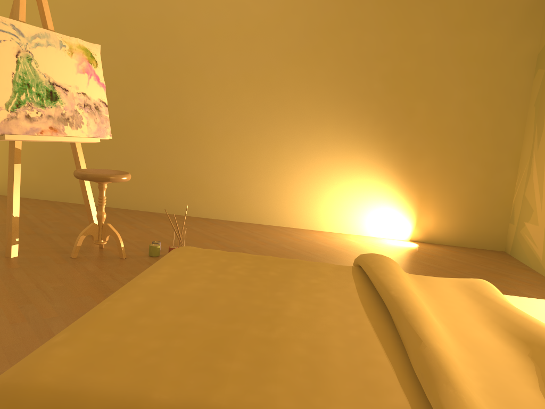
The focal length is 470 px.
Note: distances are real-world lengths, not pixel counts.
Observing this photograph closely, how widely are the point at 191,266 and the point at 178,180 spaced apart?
3237 mm

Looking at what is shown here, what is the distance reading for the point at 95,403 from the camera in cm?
79

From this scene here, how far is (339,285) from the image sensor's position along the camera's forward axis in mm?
1530

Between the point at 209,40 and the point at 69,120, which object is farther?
the point at 209,40

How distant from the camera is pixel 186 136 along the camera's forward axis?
183 inches

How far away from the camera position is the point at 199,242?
370 centimetres

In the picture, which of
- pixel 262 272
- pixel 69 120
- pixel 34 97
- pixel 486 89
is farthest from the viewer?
pixel 486 89

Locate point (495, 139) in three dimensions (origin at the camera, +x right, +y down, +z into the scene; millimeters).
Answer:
(2049, -593, 4331)

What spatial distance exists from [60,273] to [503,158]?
3.81 metres

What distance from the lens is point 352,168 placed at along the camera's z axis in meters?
4.51

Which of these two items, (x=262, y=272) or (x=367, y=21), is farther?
(x=367, y=21)

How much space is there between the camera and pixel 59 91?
10.6 ft

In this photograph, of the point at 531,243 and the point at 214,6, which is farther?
the point at 214,6

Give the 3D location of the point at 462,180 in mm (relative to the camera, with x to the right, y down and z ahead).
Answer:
(1774, -226, 4413)

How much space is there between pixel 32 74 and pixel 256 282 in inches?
94.6

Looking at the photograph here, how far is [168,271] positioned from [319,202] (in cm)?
320

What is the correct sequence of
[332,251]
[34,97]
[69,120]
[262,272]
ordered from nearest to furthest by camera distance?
1. [262,272]
2. [34,97]
3. [69,120]
4. [332,251]

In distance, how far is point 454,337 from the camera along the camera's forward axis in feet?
3.88

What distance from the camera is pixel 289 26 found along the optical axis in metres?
4.40

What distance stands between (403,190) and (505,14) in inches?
70.4

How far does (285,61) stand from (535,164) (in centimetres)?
238

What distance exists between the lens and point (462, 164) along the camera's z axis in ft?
14.4

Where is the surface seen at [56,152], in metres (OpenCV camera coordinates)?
(-2.21, -0.53, 4.82)
